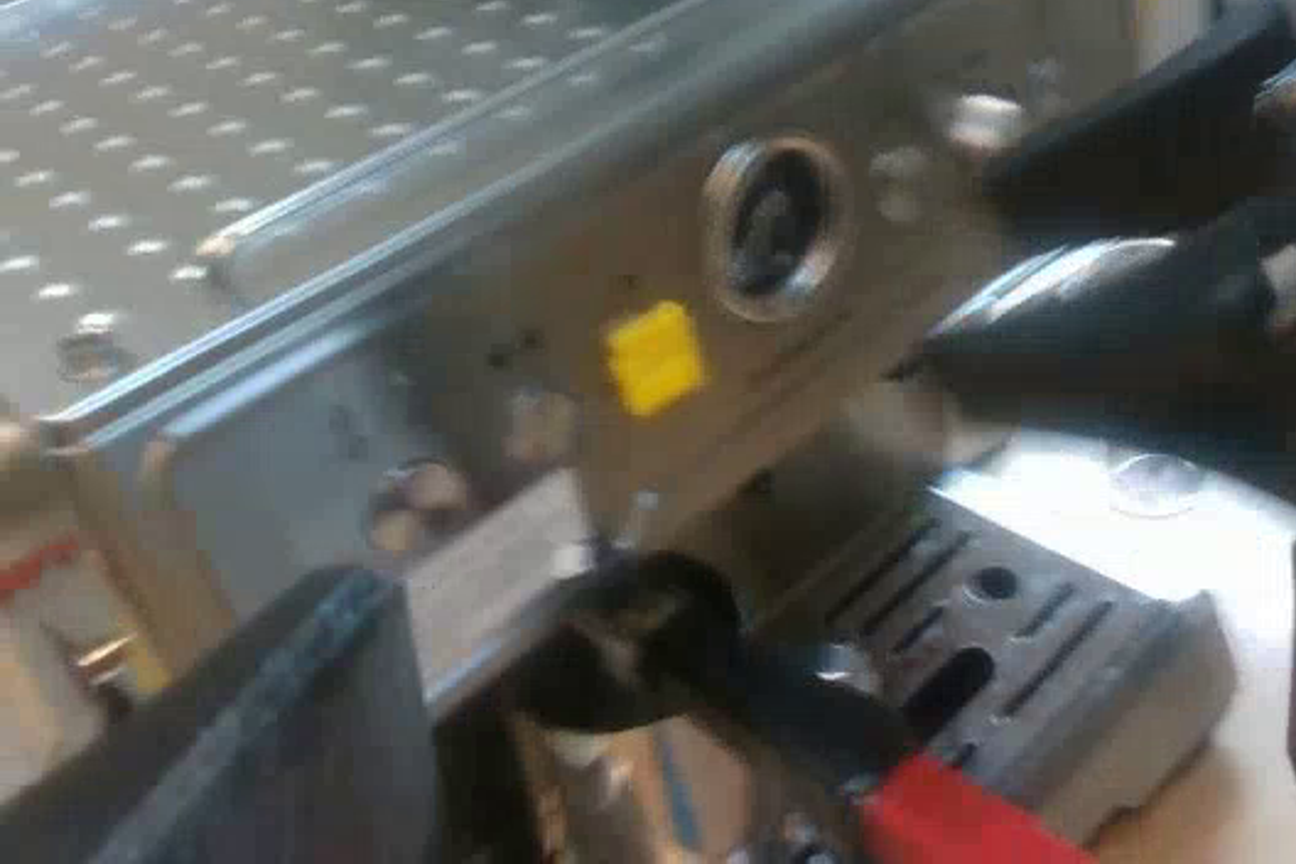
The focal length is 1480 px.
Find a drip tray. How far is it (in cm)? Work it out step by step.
Pixel: (1061, 686)
Endpoints: (859, 538), (1191, 752)
Apparent size = sqrt((1191 - 859)^2 + (752 - 538)^2) = 395 px
Physical size ≈ 14.2 cm
Depth = focal length * physical size / apparent size = 1480 * 14.2 / 395 = 53.2 cm
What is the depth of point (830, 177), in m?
0.344
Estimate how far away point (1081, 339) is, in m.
0.258
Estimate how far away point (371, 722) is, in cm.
10.8
